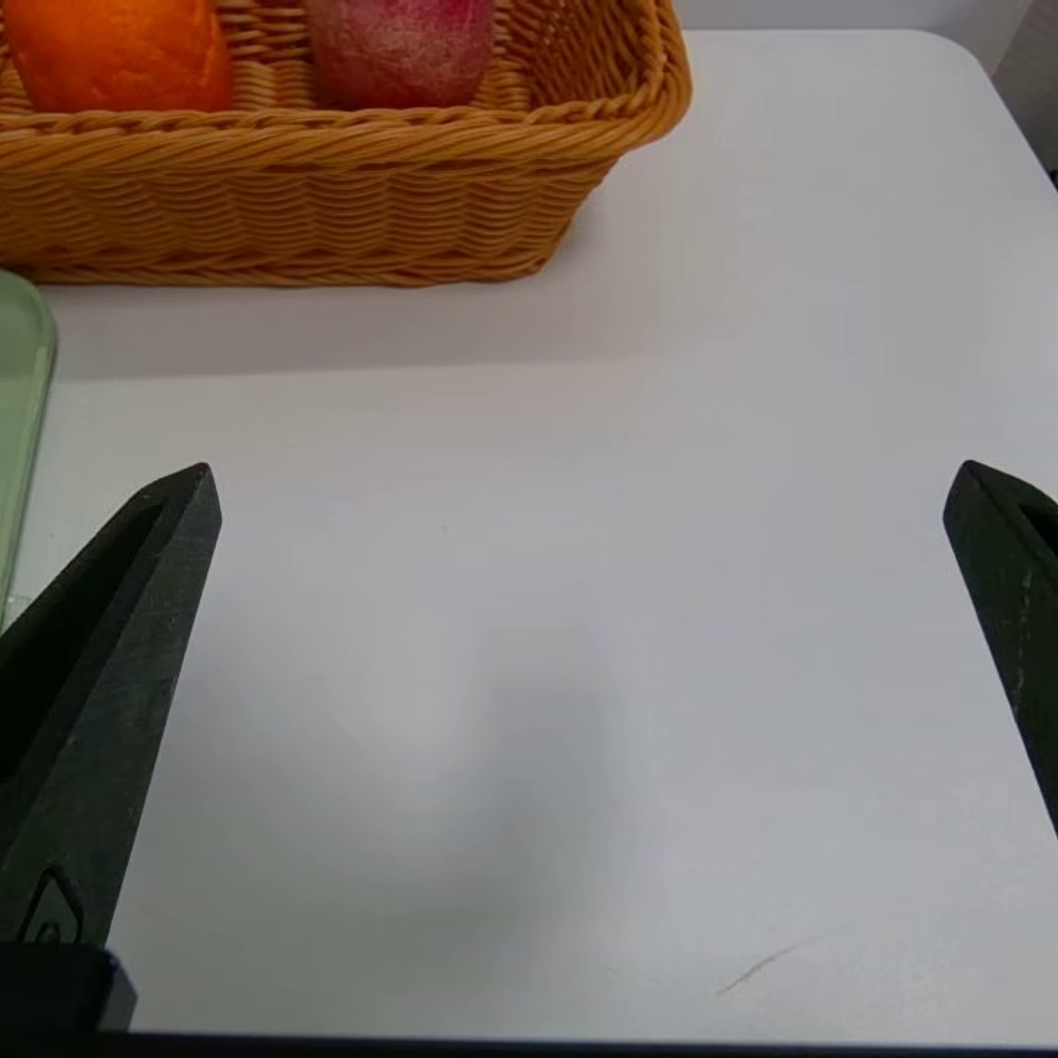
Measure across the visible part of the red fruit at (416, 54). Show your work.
Actual span ≈ 6.6 cm
Edges: (313, 54), (490, 54)
Span in pixels = 490 - 313 = 177 px
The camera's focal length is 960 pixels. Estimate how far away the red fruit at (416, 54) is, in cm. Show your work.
Depth = focal length × actual span / span in pixels = 960 × 6.6 / 177 = 35.8 cm
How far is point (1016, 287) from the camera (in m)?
0.38
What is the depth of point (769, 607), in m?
0.30
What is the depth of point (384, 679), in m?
0.28
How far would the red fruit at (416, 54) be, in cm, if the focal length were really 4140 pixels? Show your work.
Depth = focal length × actual span / span in pixels = 4140 × 6.6 / 177 = 154.4 cm
